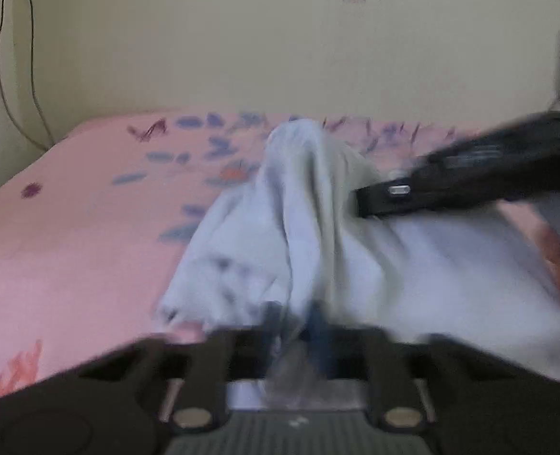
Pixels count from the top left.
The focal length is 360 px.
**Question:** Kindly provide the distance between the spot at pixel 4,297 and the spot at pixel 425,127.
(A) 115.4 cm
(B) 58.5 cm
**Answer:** (B)

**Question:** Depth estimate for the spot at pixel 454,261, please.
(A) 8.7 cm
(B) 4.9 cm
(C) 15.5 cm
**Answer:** (C)

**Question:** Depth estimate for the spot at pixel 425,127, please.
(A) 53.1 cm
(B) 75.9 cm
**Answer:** (A)

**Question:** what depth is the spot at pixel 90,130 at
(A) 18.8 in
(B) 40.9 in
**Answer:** (A)

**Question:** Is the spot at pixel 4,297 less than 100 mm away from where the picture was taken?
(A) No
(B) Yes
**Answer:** (A)

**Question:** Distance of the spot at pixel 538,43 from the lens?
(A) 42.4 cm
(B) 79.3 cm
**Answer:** (A)

